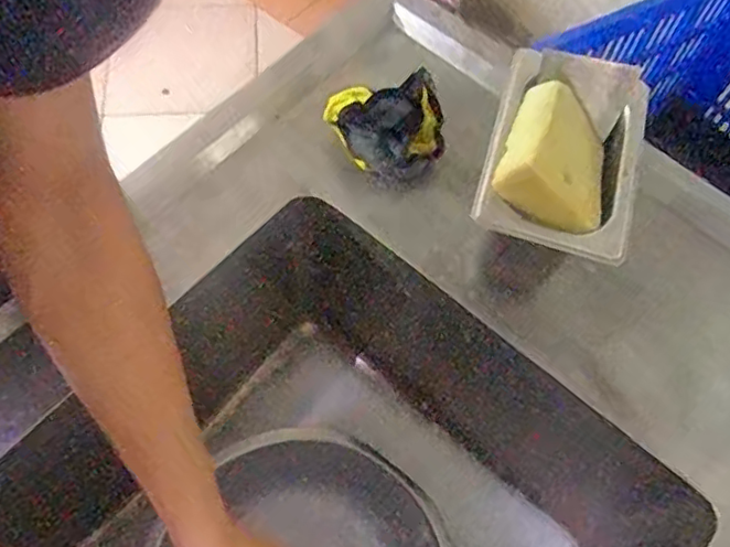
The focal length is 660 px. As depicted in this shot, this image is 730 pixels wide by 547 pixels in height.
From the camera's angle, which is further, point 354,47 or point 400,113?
point 354,47

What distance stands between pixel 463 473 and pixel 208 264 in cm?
40.1

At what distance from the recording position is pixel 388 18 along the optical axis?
748mm

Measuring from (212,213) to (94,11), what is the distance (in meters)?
0.41

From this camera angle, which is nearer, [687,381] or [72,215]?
[72,215]

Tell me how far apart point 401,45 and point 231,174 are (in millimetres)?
238

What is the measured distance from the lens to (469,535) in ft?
2.61

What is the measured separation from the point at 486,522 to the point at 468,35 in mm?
564

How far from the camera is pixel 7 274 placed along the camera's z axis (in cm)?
38.6

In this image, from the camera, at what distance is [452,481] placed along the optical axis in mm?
823

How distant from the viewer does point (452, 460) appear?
83.0 cm

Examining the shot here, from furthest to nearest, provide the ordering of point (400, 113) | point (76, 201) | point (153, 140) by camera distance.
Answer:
point (153, 140) > point (400, 113) > point (76, 201)

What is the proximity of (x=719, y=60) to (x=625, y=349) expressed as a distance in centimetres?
97.5

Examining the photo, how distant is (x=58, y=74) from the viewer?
0.34 metres

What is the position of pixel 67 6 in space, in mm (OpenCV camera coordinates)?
(-147, -132, 328)

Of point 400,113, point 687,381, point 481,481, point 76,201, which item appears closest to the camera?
point 76,201

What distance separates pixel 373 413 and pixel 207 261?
0.31m

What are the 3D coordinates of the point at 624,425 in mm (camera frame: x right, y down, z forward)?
(218, 127, 556)

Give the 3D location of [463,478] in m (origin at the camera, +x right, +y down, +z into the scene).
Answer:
(0.122, 0.253, 0.820)

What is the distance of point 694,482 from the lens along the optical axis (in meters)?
0.53

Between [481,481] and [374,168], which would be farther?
[481,481]

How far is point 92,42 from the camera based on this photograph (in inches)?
13.15

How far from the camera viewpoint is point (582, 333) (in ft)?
1.94
